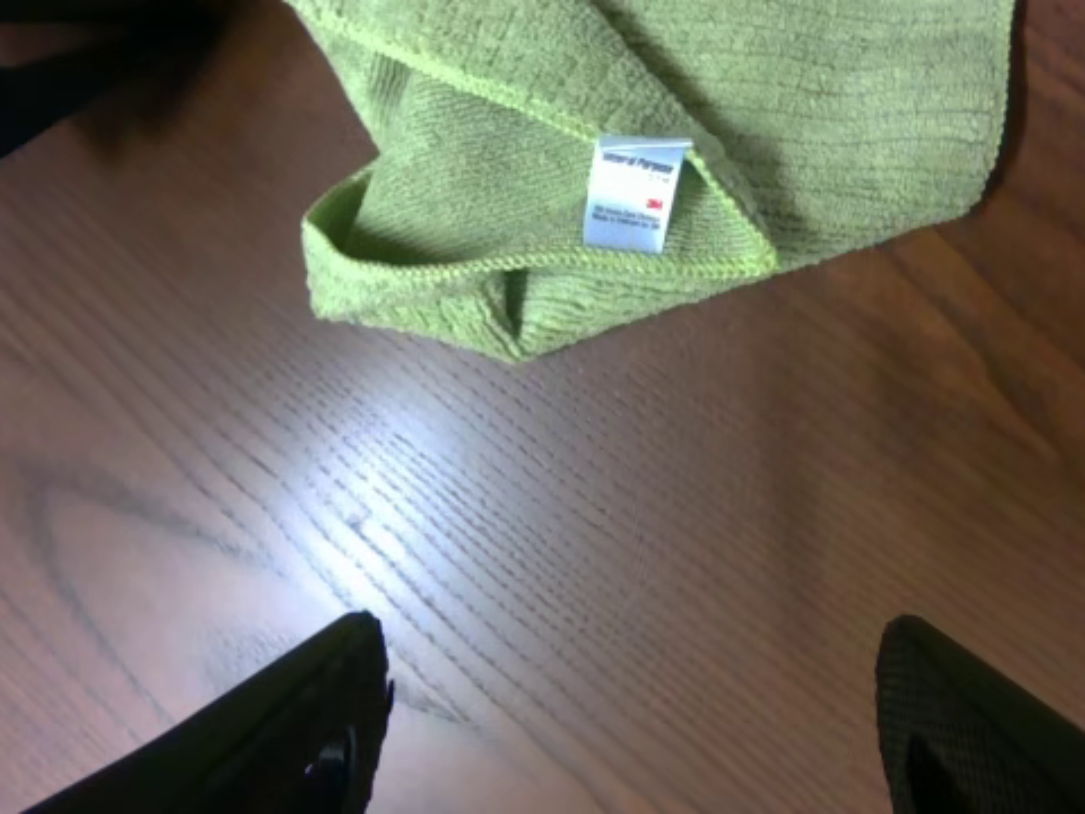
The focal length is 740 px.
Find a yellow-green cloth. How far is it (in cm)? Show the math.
Location: (835, 98)
Edges: (349, 179), (984, 179)
Size in the image = 984 - 349 = 635 px
Actual size ≈ 17.9 cm
Distance = focal length × actual size / size in the image = 740 × 17.9 / 635 = 20.9 cm
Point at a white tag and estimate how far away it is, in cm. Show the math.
Location: (638, 161)
Edges: (591, 184), (671, 197)
Size in the image = √((671 - 591)² + (197 - 184)²) = 81 px
Actual size ≈ 2.1 cm
Distance = focal length × actual size / size in the image = 740 × 2.1 / 81 = 19.2 cm
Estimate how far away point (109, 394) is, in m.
0.25
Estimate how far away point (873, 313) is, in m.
0.21
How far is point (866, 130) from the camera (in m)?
0.21
